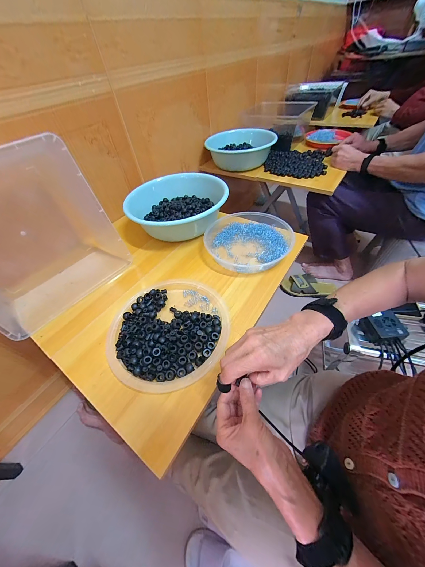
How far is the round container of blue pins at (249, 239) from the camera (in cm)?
55.5
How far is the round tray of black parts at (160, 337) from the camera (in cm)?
41.4
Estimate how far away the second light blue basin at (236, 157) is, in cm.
90.6
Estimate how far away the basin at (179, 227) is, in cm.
62.6
